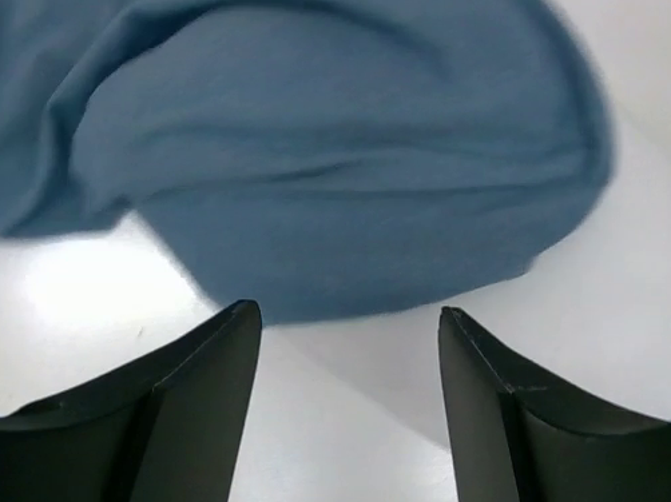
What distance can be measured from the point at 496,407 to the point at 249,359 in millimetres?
76

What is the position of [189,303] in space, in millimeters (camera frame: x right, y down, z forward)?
(-123, 44, 449)

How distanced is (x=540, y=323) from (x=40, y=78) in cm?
46.7

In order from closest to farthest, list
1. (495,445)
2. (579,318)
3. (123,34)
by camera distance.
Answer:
(495,445) → (123,34) → (579,318)

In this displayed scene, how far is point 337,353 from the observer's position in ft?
1.531

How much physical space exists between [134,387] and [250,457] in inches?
15.75

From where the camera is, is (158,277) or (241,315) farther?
(158,277)

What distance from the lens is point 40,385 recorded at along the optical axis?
1.409 feet

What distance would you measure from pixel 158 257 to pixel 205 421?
1.201ft

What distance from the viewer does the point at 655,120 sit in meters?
0.521

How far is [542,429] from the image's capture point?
0.062 metres

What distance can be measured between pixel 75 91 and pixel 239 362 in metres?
0.326

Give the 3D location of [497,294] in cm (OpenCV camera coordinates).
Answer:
(15.3, 4.1, 48.4)

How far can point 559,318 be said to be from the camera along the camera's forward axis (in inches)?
19.60

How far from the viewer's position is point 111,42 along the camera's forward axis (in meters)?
0.377

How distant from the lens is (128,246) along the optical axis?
0.444 meters

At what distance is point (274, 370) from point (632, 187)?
1.305 ft

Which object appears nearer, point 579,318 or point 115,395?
point 115,395

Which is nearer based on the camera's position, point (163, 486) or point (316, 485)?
point (163, 486)

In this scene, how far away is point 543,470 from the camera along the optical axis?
2.34 inches

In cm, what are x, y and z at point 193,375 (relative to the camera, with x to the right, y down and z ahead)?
(-2.6, 2.3, 9.6)

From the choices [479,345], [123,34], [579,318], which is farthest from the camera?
[579,318]

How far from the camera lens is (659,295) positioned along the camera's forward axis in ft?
1.675
